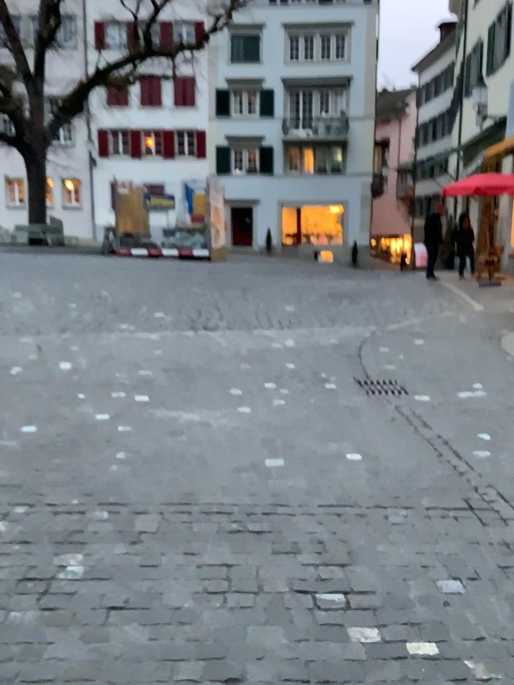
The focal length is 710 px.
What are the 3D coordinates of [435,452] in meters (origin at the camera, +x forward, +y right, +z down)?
(4.21, 1.07, 0.66)

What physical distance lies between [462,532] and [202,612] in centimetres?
131

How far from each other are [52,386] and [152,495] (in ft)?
5.86

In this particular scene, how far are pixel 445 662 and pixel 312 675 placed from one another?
0.42m

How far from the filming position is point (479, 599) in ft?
8.27

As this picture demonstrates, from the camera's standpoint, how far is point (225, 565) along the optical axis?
2.74m

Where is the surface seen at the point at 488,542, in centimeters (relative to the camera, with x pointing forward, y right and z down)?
(300, 99, 86)

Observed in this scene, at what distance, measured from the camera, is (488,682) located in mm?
2037

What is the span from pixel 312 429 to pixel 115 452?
1.25m

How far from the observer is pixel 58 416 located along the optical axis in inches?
178

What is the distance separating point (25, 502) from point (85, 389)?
1.67 metres

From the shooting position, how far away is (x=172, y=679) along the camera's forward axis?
6.59 feet

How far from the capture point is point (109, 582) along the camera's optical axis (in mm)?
2579

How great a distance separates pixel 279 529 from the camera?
3106mm

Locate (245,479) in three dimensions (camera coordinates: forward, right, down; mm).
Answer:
(3756, -60, 730)

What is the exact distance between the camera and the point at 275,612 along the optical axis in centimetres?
240

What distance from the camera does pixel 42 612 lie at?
2.36 meters
